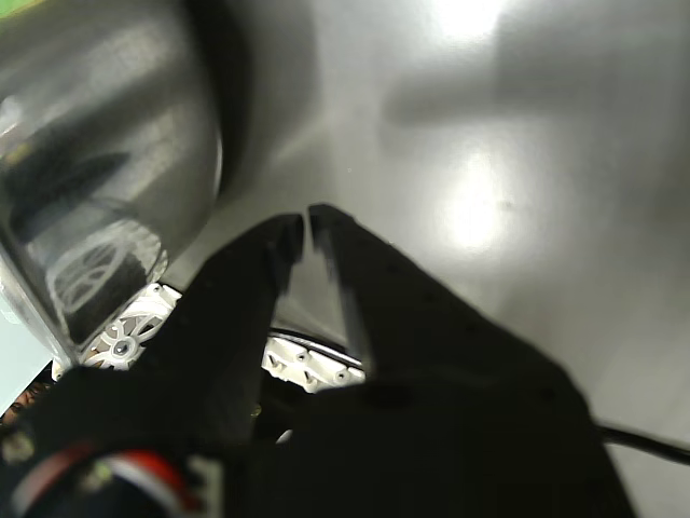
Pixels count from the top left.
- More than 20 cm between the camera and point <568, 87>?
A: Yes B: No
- B
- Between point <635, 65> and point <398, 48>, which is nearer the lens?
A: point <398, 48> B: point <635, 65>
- B
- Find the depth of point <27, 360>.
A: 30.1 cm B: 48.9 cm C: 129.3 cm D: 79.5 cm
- B
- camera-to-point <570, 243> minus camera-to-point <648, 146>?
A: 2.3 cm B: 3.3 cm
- B
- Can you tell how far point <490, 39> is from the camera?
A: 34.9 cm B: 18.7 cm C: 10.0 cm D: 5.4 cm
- C
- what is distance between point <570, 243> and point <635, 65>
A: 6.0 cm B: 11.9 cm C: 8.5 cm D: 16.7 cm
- A
